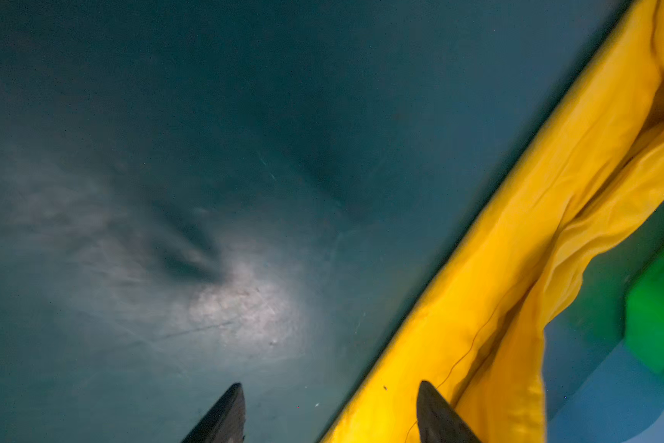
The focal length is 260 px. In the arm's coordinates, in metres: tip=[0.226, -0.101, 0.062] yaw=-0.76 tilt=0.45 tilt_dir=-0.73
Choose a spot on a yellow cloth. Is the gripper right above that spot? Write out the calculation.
Yellow cloth: at (615, 150)
Spot straight below the gripper: (287, 290)
Offset right in the image ~ 0.256 m
Offset up in the image ~ 0.053 m
Image right, in the arm's axes = (cos(yaw), sin(yaw)) = (cos(-0.76), sin(-0.76)) = (0.725, -0.689)
Image up, in the arm's axes = (-sin(yaw), cos(yaw)) = (0.689, 0.725)
Move = offset right * image right + offset up * image up = 0.256 * (0.725, -0.689) + 0.053 * (0.689, 0.725) = (0.222, -0.138) m
Goal = tip + move = (0.226, -0.101) + (0.222, -0.138) = (0.448, -0.239) m
Distance to move = sqrt(0.222**2 + (-0.138)**2) = 0.261 m
Lined up (within 0.02 m)? 0.261 >= 0.02, so no
